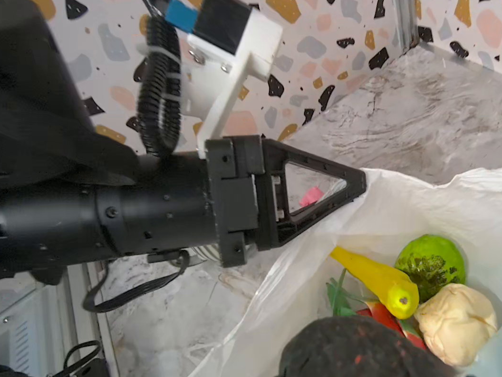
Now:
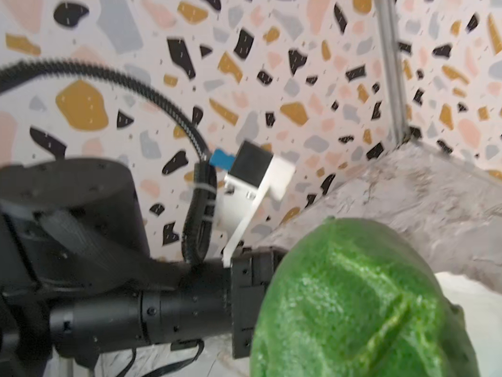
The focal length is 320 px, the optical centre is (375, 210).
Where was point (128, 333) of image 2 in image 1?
[85, 240]
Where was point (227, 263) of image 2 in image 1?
[203, 153]
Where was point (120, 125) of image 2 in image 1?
[71, 15]
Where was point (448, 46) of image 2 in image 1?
out of view
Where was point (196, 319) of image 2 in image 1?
[172, 224]
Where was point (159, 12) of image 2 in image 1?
out of view
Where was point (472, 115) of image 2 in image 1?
[496, 4]
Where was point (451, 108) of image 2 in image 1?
out of view
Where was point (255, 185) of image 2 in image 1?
[231, 51]
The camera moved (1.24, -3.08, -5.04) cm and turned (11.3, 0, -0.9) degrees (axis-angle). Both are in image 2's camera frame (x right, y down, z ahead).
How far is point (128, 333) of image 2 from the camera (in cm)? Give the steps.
Same point in image 1: (85, 240)
Lens distortion: small, but non-square pixels can throw off triangulation
Depth ≈ 20.9 cm
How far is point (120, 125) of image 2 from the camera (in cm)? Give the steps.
Same point in image 1: (71, 15)
Lens distortion: small, but non-square pixels can throw off triangulation
Depth ≈ 48.4 cm
